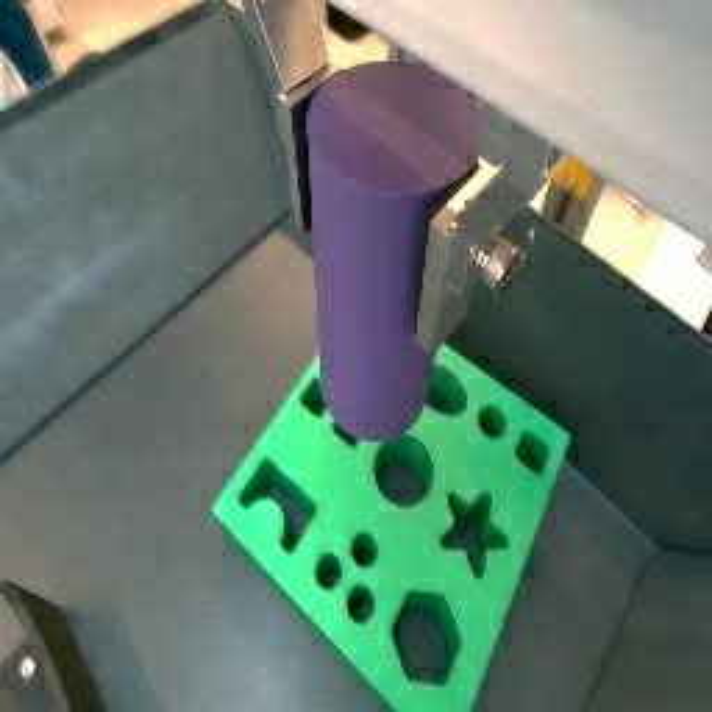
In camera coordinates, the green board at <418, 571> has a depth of 34 cm.
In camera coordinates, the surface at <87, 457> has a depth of 44 cm.
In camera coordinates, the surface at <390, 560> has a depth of 35 cm.
